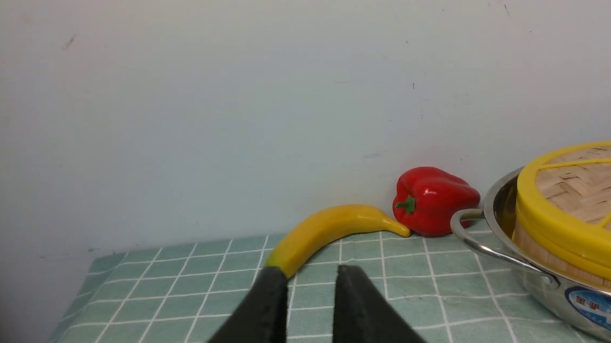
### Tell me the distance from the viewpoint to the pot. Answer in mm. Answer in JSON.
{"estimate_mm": 359}

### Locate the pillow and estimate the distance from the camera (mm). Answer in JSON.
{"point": null, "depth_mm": null}

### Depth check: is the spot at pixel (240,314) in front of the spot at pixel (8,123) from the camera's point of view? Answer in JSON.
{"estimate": true}

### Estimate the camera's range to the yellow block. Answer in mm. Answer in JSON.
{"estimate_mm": null}

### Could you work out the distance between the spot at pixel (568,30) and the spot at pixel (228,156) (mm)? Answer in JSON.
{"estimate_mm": 391}

